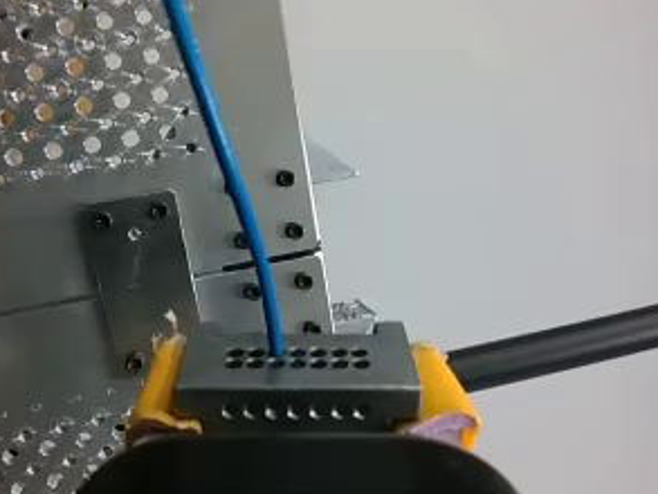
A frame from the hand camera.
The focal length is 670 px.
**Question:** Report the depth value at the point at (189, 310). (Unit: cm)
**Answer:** 37.1

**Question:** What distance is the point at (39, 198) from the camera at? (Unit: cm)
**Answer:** 34.9

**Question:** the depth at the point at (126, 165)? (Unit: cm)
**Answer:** 35.8

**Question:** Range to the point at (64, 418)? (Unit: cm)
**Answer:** 36.8

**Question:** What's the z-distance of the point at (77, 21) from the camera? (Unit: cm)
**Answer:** 34.3

